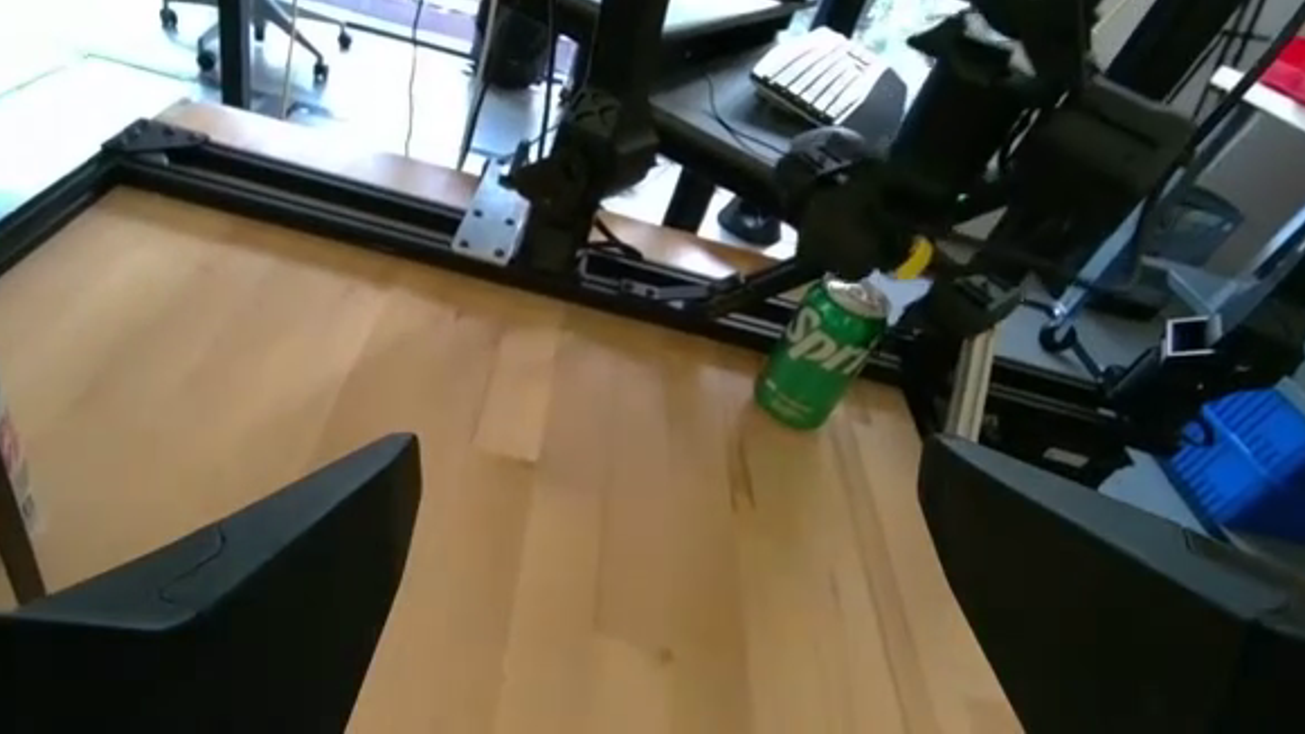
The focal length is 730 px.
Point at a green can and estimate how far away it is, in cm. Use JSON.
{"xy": [813, 363], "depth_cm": 54.8}
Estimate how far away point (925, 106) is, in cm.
42.5
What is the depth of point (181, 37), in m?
2.657
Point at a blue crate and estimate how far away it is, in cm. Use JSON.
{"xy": [1245, 476], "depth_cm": 195.8}
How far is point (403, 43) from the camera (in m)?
3.206
